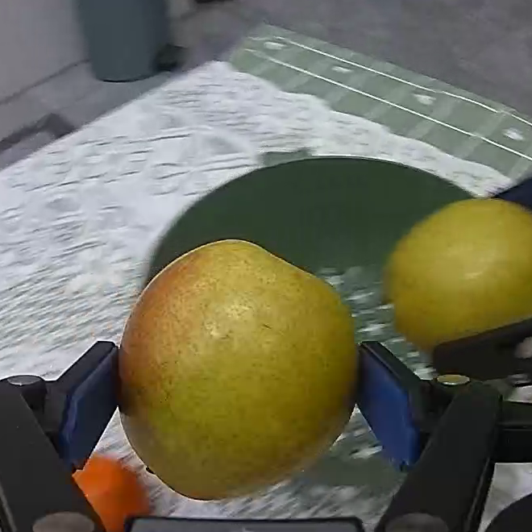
Prompt: To crop the fruit at (237, 361) out of this picture while leaving the orange at (116, 492) in, which edge, left or right, should the crop come from?
Response: right

Prompt: Suppose I flip the picture like a mirror. Where does the orange at (116, 492) land relative to the fruit at (237, 361): right or left?
Response: right

